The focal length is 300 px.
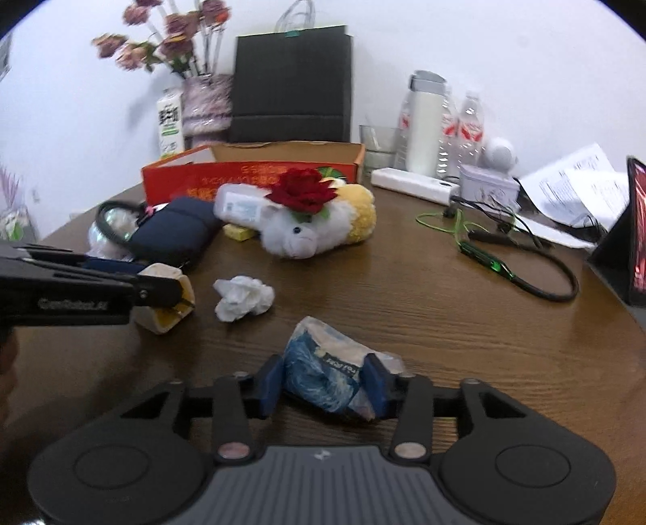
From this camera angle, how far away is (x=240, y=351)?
0.610ft

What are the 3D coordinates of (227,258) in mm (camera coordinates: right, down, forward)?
(-96, -32, 284)

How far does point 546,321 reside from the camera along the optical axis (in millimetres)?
215

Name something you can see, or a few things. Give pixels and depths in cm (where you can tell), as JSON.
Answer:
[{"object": "green-lit cable", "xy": [505, 267]}, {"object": "crumpled white tissue", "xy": [242, 297], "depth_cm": 20.2}]

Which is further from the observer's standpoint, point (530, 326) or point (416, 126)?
point (416, 126)

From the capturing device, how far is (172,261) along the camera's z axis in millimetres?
249

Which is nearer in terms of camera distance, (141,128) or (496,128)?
(496,128)

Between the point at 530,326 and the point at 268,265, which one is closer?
the point at 530,326

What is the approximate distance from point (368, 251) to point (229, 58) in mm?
669

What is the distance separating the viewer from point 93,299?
0.106 metres

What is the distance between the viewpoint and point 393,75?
534mm

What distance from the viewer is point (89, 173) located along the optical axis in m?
0.837

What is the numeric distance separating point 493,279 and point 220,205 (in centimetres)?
30.0

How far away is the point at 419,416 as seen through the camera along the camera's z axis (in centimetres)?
7.0

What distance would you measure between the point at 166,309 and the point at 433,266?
0.239 metres

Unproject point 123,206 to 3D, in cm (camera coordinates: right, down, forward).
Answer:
(-23.0, -9.6, 27.8)

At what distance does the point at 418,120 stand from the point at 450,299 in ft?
1.301

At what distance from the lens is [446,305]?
9.14 inches
